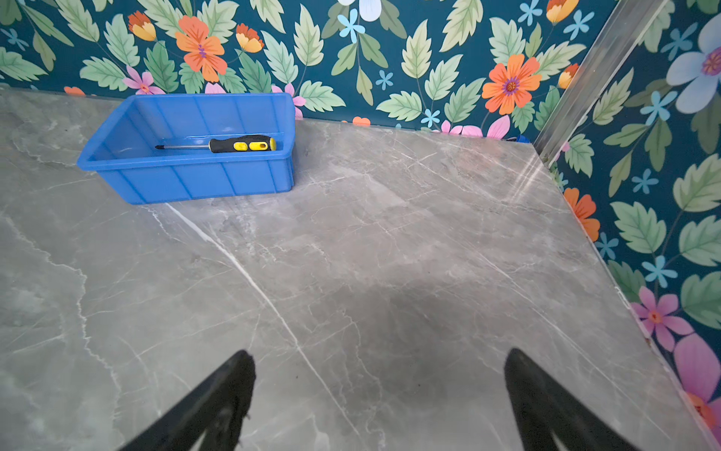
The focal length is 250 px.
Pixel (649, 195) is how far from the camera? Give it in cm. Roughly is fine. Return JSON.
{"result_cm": 30}
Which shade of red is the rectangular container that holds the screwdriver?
The container is blue, not red.
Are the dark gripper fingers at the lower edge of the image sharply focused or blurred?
They are blurred.
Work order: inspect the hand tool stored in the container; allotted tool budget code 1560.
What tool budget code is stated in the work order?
1560
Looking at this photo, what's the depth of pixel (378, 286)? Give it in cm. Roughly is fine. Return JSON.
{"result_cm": 25}
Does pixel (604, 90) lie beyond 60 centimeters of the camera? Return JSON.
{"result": false}
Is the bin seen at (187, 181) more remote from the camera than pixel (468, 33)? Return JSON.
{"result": false}
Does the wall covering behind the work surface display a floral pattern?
Yes, it does.
